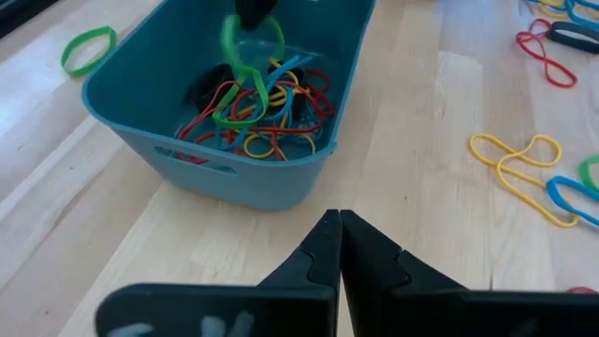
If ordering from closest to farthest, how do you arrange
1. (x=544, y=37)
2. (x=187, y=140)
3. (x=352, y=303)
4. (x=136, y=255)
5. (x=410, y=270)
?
(x=410, y=270)
(x=352, y=303)
(x=136, y=255)
(x=187, y=140)
(x=544, y=37)

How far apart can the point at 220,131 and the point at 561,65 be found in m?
0.37

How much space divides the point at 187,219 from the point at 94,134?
115 millimetres

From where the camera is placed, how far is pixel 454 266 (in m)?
0.20

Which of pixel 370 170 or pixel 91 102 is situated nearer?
pixel 91 102

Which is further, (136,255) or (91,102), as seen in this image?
(136,255)

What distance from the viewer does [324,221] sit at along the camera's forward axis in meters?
0.10

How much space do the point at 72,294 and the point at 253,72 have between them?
195 millimetres

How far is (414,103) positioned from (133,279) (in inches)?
10.55

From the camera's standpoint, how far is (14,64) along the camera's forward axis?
283mm

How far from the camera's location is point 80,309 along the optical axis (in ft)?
0.58

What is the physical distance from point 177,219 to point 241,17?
0.16 metres

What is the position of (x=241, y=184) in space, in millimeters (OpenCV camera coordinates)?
(-35, 8, 177)

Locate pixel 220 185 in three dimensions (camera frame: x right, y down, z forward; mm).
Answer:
(-50, 9, 187)

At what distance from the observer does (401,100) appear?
0.944 feet

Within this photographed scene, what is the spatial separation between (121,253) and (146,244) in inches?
0.62

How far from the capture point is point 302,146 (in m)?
0.24

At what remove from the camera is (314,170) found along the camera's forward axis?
16.8 cm

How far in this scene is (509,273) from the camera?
0.20m

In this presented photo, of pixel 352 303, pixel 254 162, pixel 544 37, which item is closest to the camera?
pixel 352 303

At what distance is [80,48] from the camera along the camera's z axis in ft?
0.99

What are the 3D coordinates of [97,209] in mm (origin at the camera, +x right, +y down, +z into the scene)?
(-143, 26, 211)

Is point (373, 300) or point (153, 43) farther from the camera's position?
point (153, 43)
